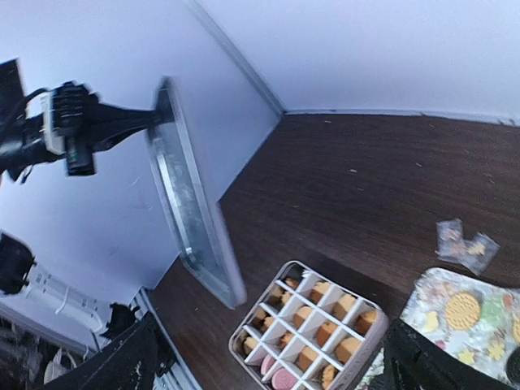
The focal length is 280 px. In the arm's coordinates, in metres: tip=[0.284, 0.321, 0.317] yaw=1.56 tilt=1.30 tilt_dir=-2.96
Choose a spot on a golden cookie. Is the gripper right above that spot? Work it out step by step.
Golden cookie: at (463, 306)
Going straight down, the gripper lands at: (405, 381)
Offset right in the picture ~ 0.098 m
Offset up in the picture ~ 0.065 m
Picture right, in the arm's axes = (cos(yaw), sin(yaw)) = (cos(1.56), sin(1.56)) = (0.011, 1.000)
Picture up, in the arm's axes = (-sin(yaw), cos(yaw)) = (-1.000, 0.011)
Move = offset right * picture right + offset up * picture up = 0.098 * (0.011, 1.000) + 0.065 * (-1.000, 0.011) = (-0.064, 0.099) m
Target = tip + move = (0.284, 0.321) + (-0.064, 0.099) = (0.220, 0.420) m
Length of the move = sqrt((-0.064)**2 + 0.099**2) = 0.118 m
Lined up (within 0.02 m)? 0.118 >= 0.02, so no
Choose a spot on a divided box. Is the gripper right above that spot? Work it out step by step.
Divided box: at (309, 335)
Going straight down, the gripper lands at: (405, 381)
Offset right in the picture ~ -0.113 m
Offset up in the picture ~ 0.094 m
Picture right, in the arm's axes = (cos(yaw), sin(yaw)) = (cos(1.56), sin(1.56)) = (0.011, 1.000)
Picture up, in the arm's axes = (-sin(yaw), cos(yaw)) = (-1.000, 0.011)
Move = offset right * picture right + offset up * picture up = -0.113 * (0.011, 1.000) + 0.094 * (-1.000, 0.011) = (-0.095, -0.112) m
Target = tip + move = (0.284, 0.321) + (-0.095, -0.112) = (0.189, 0.209) m
Length of the move = sqrt((-0.095)**2 + (-0.112)**2) = 0.147 m
Lined up (within 0.02 m)? 0.147 >= 0.02, so no
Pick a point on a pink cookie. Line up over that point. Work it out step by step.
Pink cookie: at (270, 361)
Going straight down, the gripper lands at: (405, 381)
Offset right in the picture ~ -0.171 m
Offset up in the picture ~ 0.061 m
Picture right, in the arm's axes = (cos(yaw), sin(yaw)) = (cos(1.56), sin(1.56)) = (0.011, 1.000)
Picture up, in the arm's axes = (-sin(yaw), cos(yaw)) = (-1.000, 0.011)
Move = offset right * picture right + offset up * picture up = -0.171 * (0.011, 1.000) + 0.061 * (-1.000, 0.011) = (-0.063, -0.170) m
Target = tip + move = (0.284, 0.321) + (-0.063, -0.170) = (0.221, 0.151) m
Length of the move = sqrt((-0.063)**2 + (-0.170)**2) = 0.181 m
Lined up already (within 0.02 m)? 0.181 >= 0.02, so no
